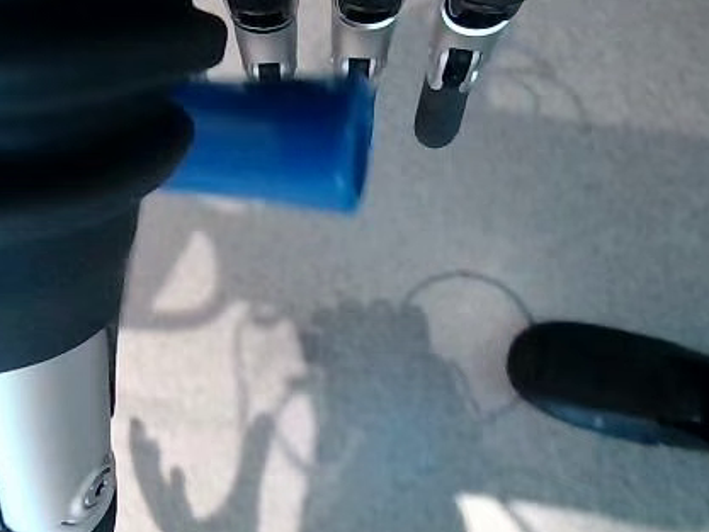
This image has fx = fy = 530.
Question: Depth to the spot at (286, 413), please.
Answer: 43.4 cm.

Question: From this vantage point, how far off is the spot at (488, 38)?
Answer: 15.3 cm.

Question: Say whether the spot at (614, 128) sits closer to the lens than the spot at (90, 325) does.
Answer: No.

